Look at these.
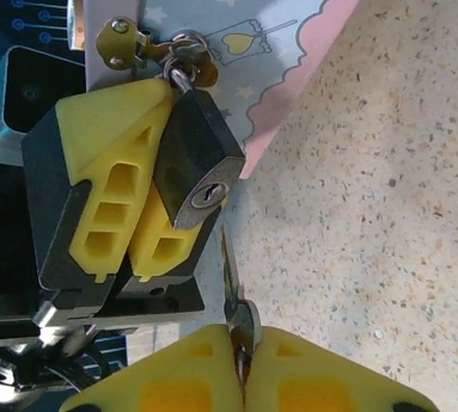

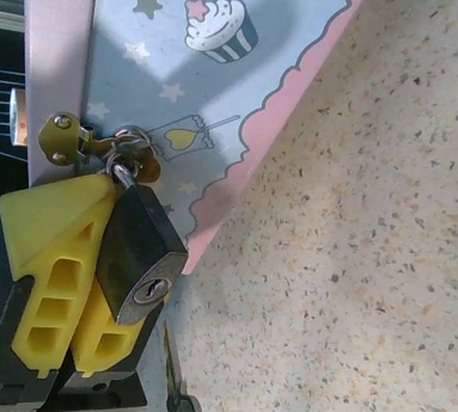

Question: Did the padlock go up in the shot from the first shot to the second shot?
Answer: no

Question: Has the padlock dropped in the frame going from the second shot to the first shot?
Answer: no

